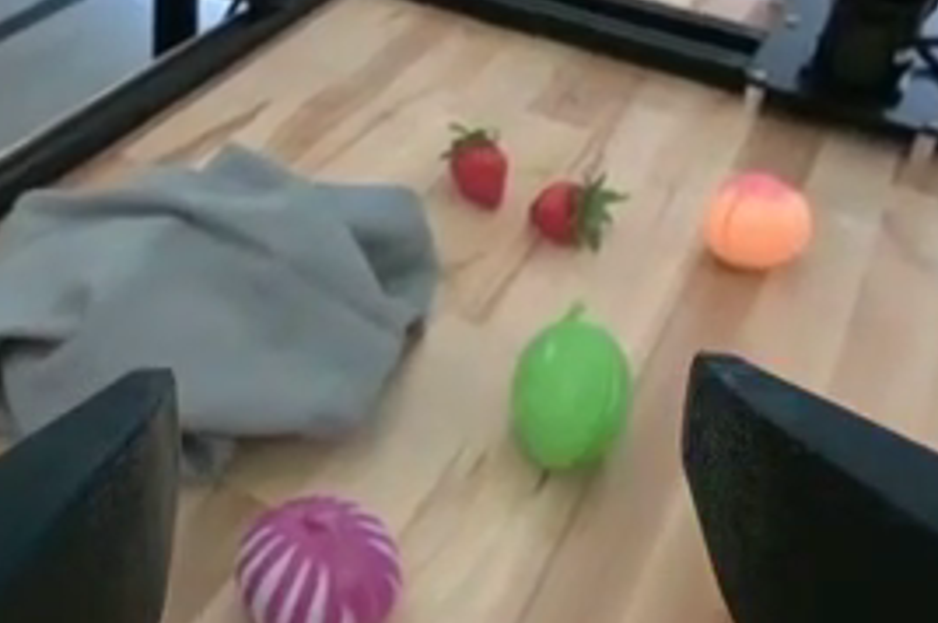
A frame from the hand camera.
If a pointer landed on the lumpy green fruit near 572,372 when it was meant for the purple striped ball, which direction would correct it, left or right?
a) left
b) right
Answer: a)
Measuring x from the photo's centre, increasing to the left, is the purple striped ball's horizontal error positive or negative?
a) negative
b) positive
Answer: b)
